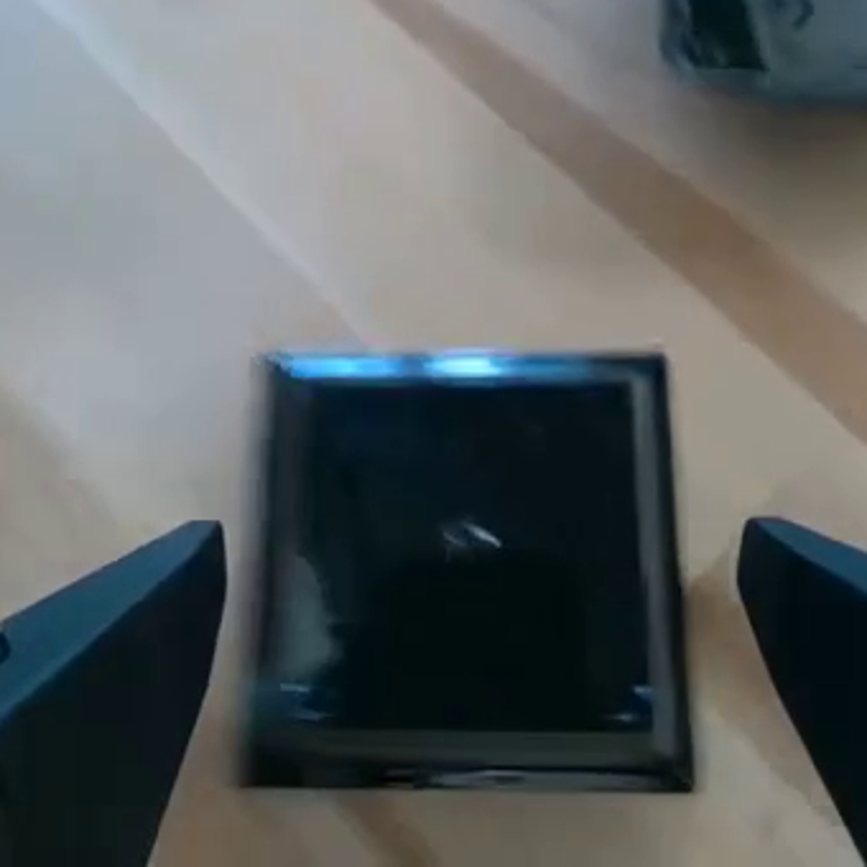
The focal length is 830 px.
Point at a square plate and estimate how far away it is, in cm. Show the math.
Position in the image: (465, 562)
Opposite edges: (469, 350), (469, 786)
Span in pixels = 786 − 350 = 436 px
Real span ≈ 5.9 cm
Distance from the camera = focal length × real span / span in pixels = 830 × 5.9 / 436 = 11.2 cm
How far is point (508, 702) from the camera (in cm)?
10.7
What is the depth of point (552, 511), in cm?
11.3
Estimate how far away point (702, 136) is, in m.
0.137
